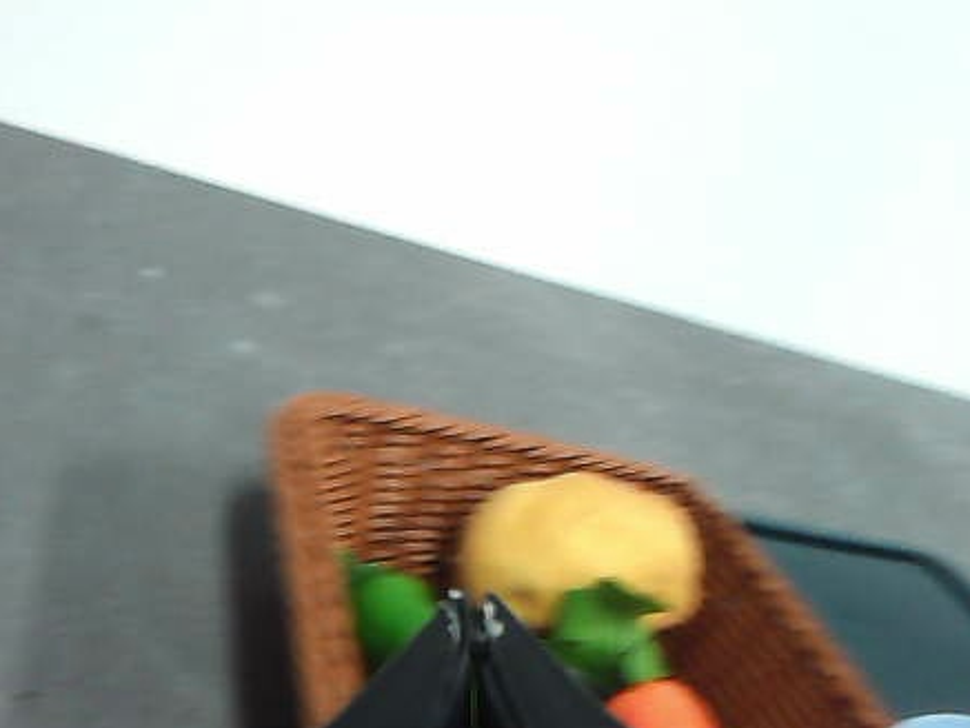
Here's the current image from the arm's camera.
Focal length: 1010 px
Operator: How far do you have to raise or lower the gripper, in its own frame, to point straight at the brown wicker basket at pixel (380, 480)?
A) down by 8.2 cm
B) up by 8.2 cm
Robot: A
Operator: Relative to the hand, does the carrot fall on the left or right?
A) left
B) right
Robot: B
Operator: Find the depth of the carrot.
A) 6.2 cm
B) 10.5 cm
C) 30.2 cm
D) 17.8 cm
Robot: C
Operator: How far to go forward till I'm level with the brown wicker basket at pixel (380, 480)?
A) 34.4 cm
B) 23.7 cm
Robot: B
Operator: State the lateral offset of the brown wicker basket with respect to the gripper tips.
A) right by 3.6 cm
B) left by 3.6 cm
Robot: B
